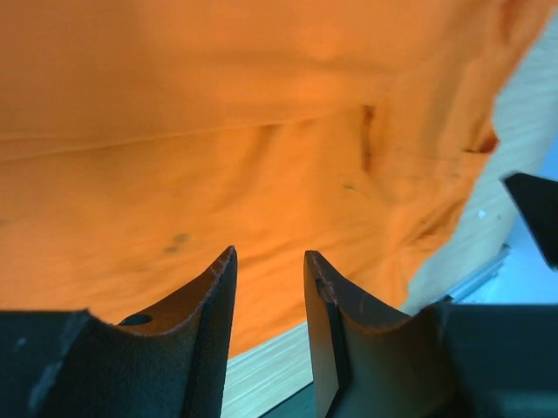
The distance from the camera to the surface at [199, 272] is 23.7 centimeters.
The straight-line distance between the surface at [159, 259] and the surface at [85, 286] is 4.3 centimeters.
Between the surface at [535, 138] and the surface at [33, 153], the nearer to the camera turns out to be the surface at [33, 153].
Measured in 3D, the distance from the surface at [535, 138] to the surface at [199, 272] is 52.2 centimeters.
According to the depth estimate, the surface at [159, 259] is 21.2 centimeters from the camera.
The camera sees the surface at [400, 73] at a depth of 25.7 centimeters.
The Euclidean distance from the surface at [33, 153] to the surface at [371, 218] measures 27.5 centimeters.
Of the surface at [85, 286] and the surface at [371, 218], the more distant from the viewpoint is the surface at [371, 218].
